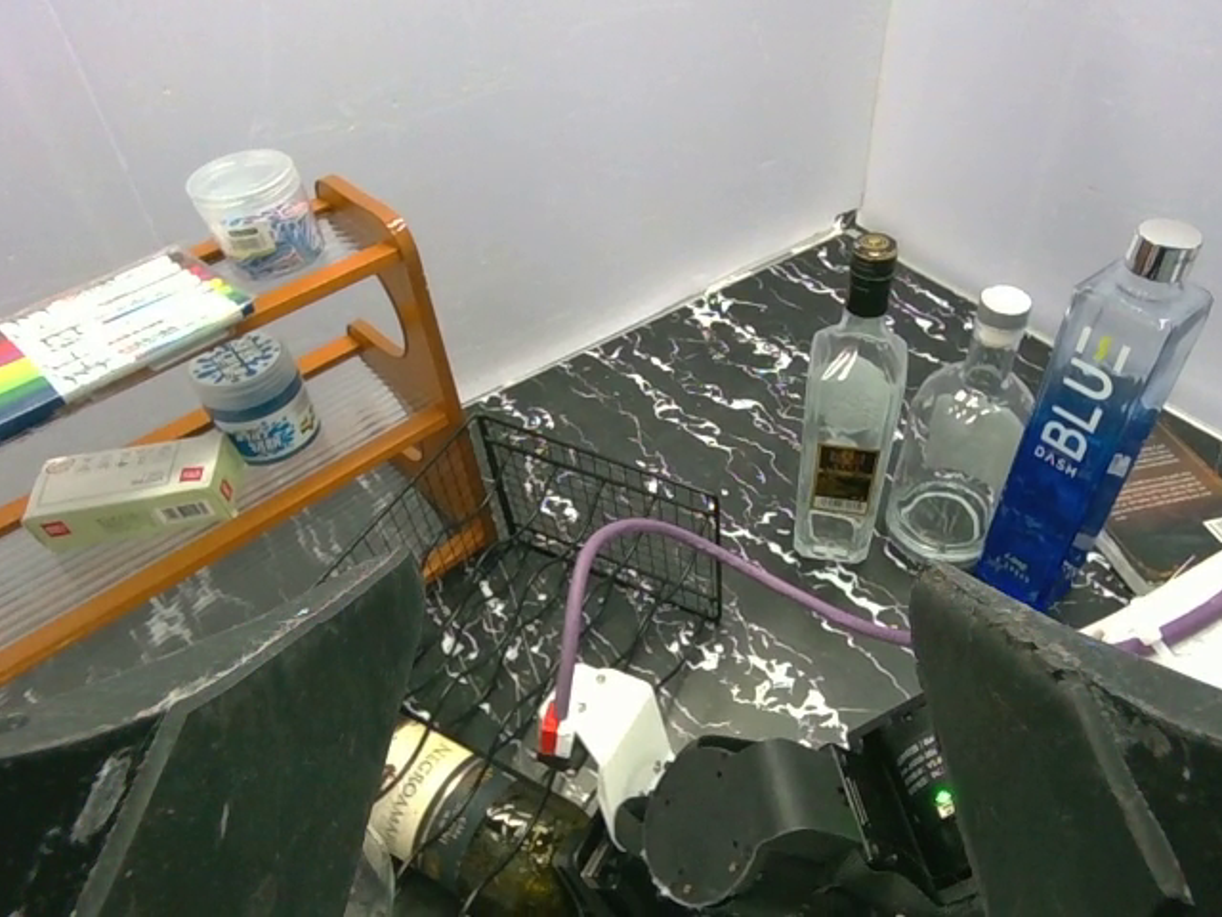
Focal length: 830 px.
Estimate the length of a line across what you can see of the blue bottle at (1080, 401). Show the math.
True size ~ 7.1 cm
Edge pixels: (1043, 383), (1147, 434)
Size in pixels = sqrt((1147 - 1043)**2 + (434 - 383)**2) = 116 px
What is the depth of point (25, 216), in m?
0.569
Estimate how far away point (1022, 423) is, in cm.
59.4
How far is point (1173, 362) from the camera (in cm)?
48.2
